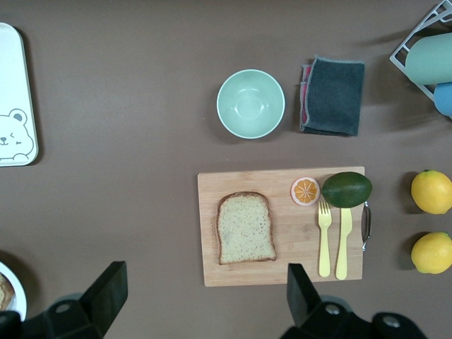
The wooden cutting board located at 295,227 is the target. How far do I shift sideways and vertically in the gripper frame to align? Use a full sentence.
To center the wooden cutting board located at 295,227 on the tool axis, the gripper moves 5.9 inches right and 3.9 inches down.

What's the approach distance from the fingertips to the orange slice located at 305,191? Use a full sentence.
The orange slice located at 305,191 lies ahead of the gripper tips, along the gripper axis, by 14.5 inches.

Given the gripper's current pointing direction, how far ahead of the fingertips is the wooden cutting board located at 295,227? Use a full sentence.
Along the gripper's pointing direction, the wooden cutting board located at 295,227 lies ahead of the fingertips by 14.8 inches.

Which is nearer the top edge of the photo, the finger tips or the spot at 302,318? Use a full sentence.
The finger tips are closer to the top edge than the spot at 302,318.

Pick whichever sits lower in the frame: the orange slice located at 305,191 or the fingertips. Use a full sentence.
The fingertips are lower in the frame.

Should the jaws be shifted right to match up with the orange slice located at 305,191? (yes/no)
Yes.

